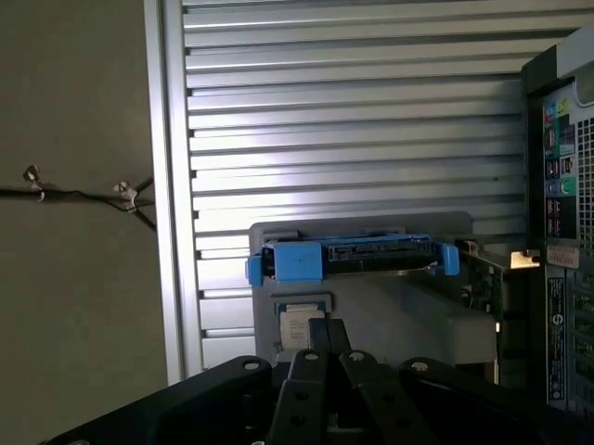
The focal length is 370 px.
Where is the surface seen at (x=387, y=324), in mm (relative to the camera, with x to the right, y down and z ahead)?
(88, 95, 353)

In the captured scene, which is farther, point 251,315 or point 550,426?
point 251,315

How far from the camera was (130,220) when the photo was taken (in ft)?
3.828

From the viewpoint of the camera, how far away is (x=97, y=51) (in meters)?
1.173

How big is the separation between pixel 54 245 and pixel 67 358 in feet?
1.233

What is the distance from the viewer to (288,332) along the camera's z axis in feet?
1.111

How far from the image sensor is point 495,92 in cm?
35.3

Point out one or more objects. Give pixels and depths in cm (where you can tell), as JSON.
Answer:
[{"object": "bench", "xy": [353, 111], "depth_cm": 35.4}, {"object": "grey holder", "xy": [418, 320]}, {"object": "cpu", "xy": [294, 327], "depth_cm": 33.8}]

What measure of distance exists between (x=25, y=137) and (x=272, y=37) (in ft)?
3.977

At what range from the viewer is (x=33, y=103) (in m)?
1.183

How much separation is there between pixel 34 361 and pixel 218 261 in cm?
122.4

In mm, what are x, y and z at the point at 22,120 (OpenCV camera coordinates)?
(-899, -348, 1186)

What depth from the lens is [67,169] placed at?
118.6cm

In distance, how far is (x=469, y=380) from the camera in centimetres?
9.8

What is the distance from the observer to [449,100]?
353 millimetres

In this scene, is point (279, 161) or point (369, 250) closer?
point (369, 250)

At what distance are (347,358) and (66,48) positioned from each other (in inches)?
57.07

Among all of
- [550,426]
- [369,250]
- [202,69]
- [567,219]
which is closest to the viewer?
[550,426]
